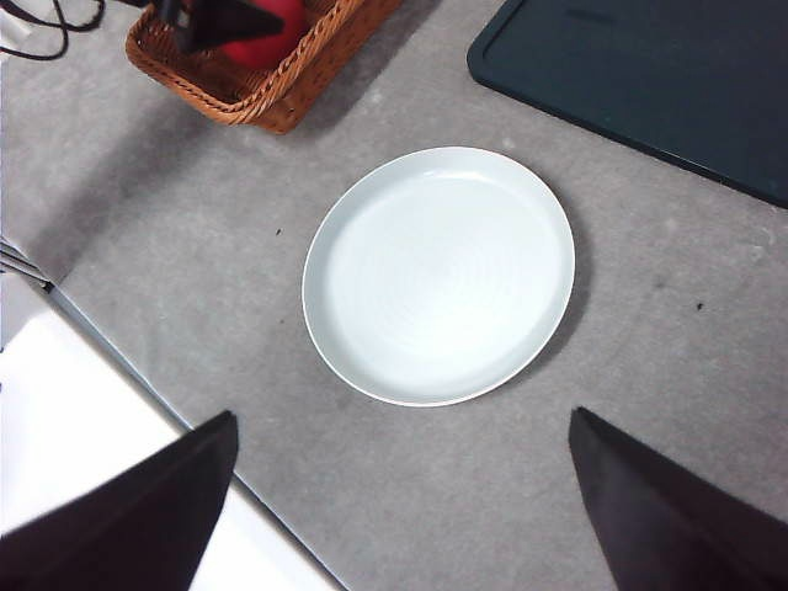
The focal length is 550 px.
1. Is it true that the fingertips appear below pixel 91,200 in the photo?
Yes.
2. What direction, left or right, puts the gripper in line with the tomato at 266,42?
Left.
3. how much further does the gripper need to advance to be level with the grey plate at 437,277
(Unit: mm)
About 254 millimetres.
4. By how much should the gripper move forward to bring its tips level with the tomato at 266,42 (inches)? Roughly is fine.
About 16 inches.
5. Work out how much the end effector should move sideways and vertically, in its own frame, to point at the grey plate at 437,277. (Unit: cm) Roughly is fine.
Right by 2 centimetres and down by 6 centimetres.
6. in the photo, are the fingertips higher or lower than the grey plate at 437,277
Lower.
